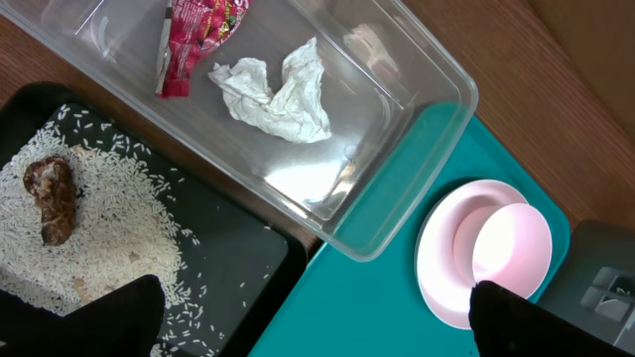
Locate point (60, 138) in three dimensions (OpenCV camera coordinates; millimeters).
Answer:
(-223, -36, 275)

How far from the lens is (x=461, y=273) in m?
0.38

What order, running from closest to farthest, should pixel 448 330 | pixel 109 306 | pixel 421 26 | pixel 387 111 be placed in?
pixel 109 306
pixel 421 26
pixel 387 111
pixel 448 330

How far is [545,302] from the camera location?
1.439 ft

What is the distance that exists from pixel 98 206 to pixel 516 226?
18.32 inches

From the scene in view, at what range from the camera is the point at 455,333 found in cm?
41.3

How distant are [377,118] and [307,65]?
0.10 m

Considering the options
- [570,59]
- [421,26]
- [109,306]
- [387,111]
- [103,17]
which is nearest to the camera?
[109,306]

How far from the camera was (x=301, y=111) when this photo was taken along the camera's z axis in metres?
0.31

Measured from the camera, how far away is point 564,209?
46.2 centimetres

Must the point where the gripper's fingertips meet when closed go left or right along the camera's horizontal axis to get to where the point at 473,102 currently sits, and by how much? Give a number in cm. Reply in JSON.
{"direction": "right", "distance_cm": 13.5}

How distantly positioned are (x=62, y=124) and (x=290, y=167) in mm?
204

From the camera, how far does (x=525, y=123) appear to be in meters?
0.43

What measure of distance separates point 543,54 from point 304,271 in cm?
42.6

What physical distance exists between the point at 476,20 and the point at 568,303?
0.38 metres

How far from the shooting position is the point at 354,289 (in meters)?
0.37

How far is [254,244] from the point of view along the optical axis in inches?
13.03

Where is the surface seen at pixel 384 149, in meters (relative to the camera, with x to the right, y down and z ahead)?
(0.073, -0.034, 0.360)

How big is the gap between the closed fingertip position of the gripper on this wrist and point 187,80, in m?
0.23

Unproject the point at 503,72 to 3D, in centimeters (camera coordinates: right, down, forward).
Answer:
(23.9, -13.9, 41.4)

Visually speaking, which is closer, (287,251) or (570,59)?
(287,251)

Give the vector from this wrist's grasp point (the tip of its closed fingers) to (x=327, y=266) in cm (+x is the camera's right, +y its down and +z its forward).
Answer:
(1.1, 6.2, 26.0)

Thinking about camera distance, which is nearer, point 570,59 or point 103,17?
point 103,17

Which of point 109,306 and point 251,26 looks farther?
point 251,26

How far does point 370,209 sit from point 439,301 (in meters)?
0.17

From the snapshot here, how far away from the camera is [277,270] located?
1.116 ft

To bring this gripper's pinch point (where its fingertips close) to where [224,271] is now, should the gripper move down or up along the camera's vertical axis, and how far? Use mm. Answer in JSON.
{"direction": "down", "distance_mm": 59}
